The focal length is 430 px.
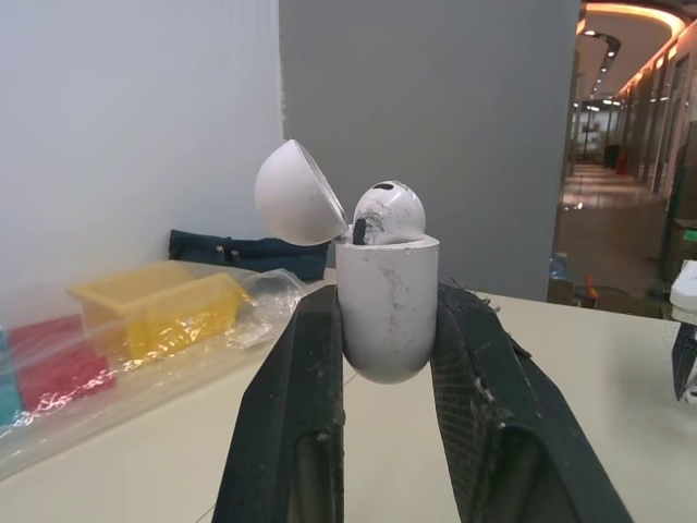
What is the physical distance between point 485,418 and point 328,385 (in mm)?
23

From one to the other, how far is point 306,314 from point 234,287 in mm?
473

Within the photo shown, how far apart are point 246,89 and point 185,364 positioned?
0.631 meters

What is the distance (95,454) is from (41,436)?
0.182 feet

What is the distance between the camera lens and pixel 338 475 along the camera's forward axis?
0.203ft

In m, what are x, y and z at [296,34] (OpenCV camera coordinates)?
(-0.104, -0.437, 0.819)

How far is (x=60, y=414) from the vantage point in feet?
1.166

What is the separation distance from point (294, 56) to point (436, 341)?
2.834 ft

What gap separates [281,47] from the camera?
2.752 feet

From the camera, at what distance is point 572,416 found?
0.061 m

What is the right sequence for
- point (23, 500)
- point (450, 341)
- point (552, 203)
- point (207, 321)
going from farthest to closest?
point (552, 203) > point (207, 321) > point (23, 500) > point (450, 341)

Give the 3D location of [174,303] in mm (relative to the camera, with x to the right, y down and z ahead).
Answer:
(-198, 48, 480)

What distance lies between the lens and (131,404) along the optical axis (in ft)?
1.208

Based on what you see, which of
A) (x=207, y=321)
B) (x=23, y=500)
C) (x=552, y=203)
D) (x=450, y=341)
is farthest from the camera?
(x=552, y=203)

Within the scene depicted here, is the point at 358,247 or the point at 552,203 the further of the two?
the point at 552,203

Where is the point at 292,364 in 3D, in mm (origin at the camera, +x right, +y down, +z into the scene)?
(-9, 17, 68)

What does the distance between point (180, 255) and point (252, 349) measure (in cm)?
29.9

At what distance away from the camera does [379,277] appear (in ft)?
0.257

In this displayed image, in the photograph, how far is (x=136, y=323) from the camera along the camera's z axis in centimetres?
43.7

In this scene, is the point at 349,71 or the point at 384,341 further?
the point at 349,71

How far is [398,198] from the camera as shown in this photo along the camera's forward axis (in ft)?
0.270

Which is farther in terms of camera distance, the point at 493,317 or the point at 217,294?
the point at 217,294

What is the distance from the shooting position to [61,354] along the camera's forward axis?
39.7cm
